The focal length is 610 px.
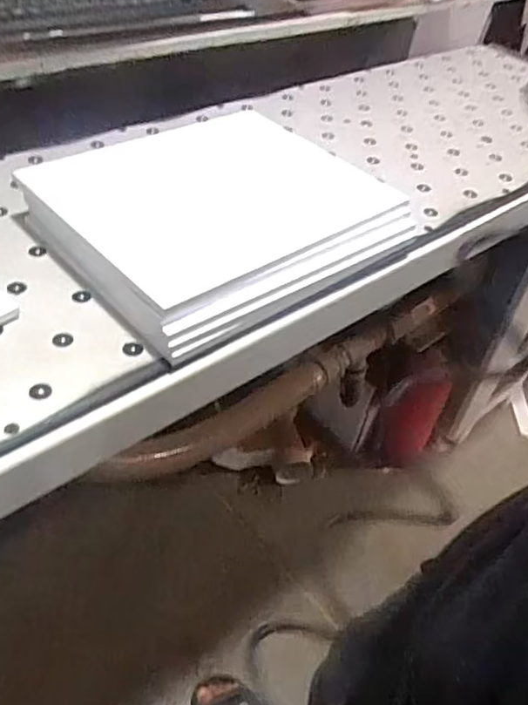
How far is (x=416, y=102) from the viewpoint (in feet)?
3.778

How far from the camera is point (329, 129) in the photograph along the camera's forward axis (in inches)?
40.61

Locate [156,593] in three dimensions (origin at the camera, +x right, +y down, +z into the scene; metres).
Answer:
(-0.274, 0.612, 1.548)

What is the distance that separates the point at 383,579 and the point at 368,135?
111.8 cm

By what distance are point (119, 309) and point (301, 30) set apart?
0.697m

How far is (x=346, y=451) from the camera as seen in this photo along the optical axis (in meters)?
1.636

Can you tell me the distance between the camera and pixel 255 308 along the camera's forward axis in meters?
0.639

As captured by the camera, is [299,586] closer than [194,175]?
No

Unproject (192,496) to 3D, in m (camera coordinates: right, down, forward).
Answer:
(-0.185, 0.368, 1.564)

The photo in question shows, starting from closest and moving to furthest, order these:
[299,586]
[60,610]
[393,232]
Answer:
[393,232] < [60,610] < [299,586]

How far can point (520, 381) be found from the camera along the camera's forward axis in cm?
180.7

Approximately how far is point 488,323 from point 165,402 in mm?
1094

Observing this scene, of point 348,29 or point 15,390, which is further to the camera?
point 348,29

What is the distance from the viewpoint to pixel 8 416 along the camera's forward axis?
52.5cm

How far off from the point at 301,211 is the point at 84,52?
1.231 feet

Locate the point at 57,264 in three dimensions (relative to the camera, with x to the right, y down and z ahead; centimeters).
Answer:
(-23.2, -9.9, 67.9)

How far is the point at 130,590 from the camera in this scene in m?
1.529

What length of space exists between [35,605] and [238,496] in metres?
0.554

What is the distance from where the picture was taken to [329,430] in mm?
1596

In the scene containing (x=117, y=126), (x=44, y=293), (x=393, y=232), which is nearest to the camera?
(x=44, y=293)

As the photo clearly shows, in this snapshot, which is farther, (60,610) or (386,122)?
(60,610)

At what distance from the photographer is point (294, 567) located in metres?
1.644

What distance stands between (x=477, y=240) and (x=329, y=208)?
0.722 feet
